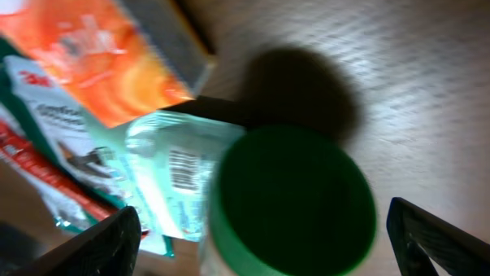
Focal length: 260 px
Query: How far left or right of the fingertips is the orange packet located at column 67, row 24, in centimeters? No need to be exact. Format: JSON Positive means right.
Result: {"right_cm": -6}
